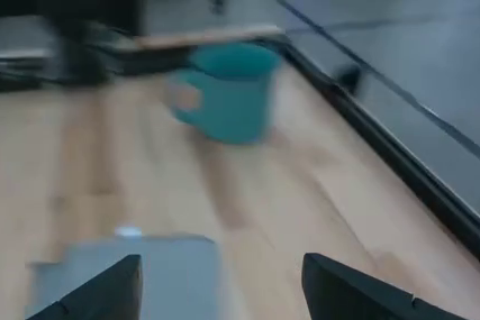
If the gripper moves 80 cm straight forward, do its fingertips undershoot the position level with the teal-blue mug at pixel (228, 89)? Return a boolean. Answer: false
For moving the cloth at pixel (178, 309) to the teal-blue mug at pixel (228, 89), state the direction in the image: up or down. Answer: up
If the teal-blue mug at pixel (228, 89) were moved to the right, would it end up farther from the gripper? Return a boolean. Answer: true
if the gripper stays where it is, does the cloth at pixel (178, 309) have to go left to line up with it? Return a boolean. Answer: false
